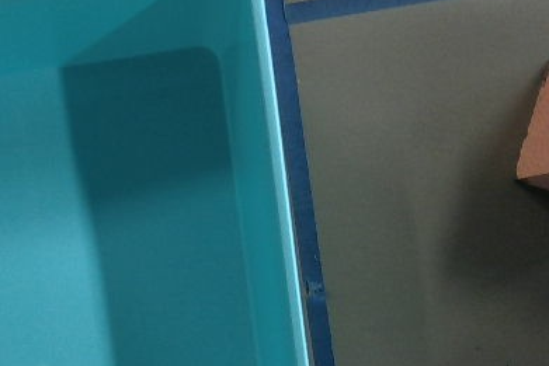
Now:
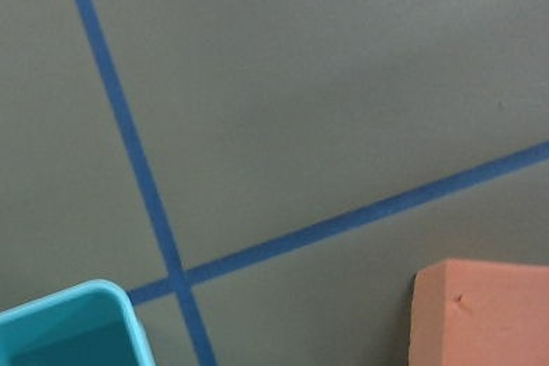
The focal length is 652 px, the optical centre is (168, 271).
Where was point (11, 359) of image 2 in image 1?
[64, 71]
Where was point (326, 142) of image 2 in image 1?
out of view
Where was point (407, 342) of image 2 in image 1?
[523, 135]
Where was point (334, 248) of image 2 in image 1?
[467, 10]
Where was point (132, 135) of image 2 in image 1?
out of view
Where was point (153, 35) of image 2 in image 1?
out of view
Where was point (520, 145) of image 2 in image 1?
out of view
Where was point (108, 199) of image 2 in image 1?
out of view
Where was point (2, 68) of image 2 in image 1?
out of view
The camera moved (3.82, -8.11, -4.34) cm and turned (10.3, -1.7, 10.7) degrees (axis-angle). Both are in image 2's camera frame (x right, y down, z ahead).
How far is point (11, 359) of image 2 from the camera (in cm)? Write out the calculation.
In image 1: (64, 71)
Lens distortion: small
With the camera's turn undone = (64, 71) rotated by (-10.3, 1.7, -10.7) degrees = (64, 214)
Disparity in y = 214 - 359 = -145 px
Pixels from centre = 214 - 271 = -57 px
Depth = (focal length * move down - pixels from centre * move ahead) / disparity = (652 * (-8.11) - (-57) * (-4.34)) / (-145) = (-5287.72 - 247.38) / (-145) = -5535.1 / (-145) = 38.2 cm
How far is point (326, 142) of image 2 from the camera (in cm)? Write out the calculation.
In image 1: out of view, so can't triangulate
Depth by eye ~ 38.1 cm
